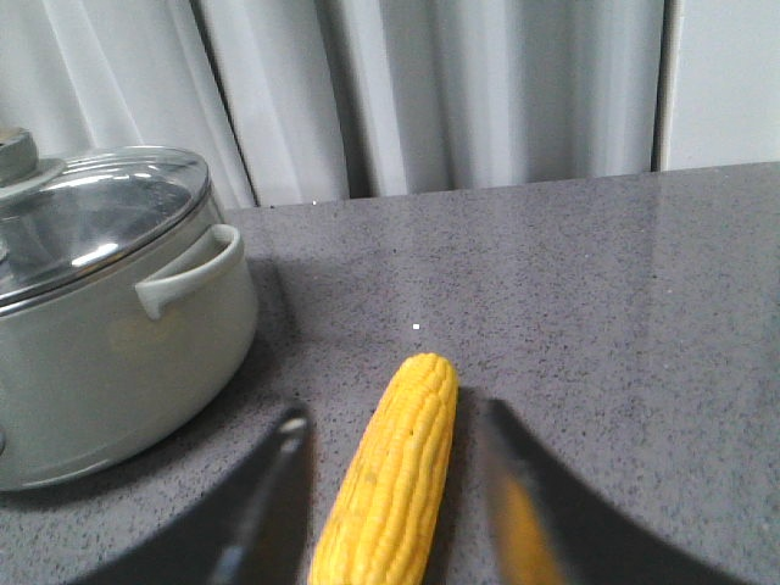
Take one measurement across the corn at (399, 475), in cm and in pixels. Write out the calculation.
Physical size ≈ 5.0 cm
Edges: (350, 463), (445, 488)
Size in the image = √((445 − 350)² + (488 − 463)²) = 98 px
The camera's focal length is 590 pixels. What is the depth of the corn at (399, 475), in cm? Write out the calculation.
Distance from the camera = focal length × physical size / size in the image = 590 × 5.0 / 98 = 30.1 cm
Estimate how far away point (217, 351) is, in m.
0.390
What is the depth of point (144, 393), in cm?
35.4
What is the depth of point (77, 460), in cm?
34.8
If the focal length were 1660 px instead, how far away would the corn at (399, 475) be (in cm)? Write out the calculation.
Distance from the camera = focal length × physical size / size in the image = 1660 × 5.0 / 98 = 84.7 cm
